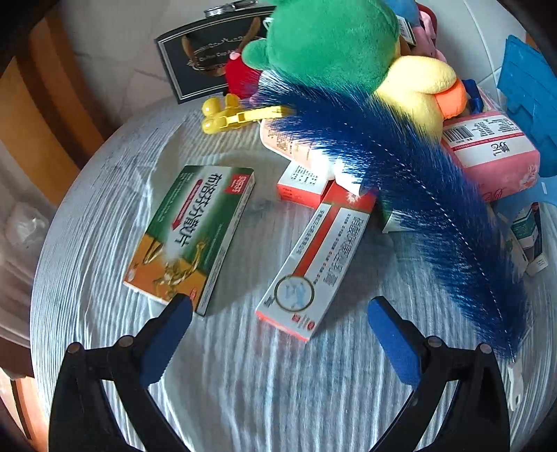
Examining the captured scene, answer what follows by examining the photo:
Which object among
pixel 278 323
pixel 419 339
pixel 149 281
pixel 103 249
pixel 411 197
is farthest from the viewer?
pixel 103 249

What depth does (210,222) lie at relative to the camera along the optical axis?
17.4cm

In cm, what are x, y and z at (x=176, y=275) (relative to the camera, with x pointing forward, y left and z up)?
(15.2, 7.9, -3.1)

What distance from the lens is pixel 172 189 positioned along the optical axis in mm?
200

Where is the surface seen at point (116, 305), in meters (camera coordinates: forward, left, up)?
(0.162, 0.163, -0.071)

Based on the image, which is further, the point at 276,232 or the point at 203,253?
the point at 276,232

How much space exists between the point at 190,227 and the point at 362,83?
0.173m

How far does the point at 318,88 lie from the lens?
4.66 inches

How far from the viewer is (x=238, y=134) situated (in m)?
0.268

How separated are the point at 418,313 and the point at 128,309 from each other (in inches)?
10.01

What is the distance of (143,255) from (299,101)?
177mm

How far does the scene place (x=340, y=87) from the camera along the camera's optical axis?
0.112 meters

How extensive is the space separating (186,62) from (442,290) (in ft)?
1.731

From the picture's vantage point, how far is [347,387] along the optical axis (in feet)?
0.376

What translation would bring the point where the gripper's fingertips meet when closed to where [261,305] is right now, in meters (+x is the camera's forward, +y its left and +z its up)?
(0.002, 0.010, -0.011)

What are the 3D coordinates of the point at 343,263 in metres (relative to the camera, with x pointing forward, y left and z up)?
(0.139, -0.045, -0.019)

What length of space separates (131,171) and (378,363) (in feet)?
1.277

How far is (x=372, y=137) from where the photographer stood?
0.353 ft

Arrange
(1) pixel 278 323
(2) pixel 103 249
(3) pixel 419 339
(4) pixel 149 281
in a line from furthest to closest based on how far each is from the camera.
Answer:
(2) pixel 103 249 → (4) pixel 149 281 → (1) pixel 278 323 → (3) pixel 419 339

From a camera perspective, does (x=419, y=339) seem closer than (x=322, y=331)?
Yes

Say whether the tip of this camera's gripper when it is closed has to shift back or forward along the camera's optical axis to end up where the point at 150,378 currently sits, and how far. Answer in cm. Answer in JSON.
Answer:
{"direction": "back", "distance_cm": 7.3}

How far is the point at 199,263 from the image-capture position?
156mm

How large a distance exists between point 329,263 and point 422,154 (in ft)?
0.302

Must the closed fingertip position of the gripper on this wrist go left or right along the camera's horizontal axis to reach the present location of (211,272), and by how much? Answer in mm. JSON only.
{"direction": "left", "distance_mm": 50}

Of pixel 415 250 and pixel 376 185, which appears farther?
pixel 415 250

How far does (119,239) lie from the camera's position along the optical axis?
0.203 m

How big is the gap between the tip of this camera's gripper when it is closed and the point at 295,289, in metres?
0.013
